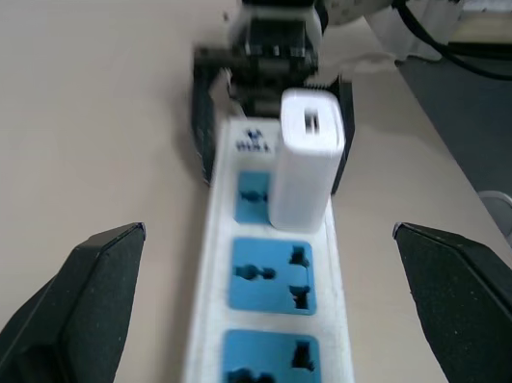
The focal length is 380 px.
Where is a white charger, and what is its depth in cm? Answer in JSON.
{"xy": [312, 139], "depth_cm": 13.7}
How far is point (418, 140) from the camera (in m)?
0.270
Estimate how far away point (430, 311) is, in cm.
8.7
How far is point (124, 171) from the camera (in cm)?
24.1
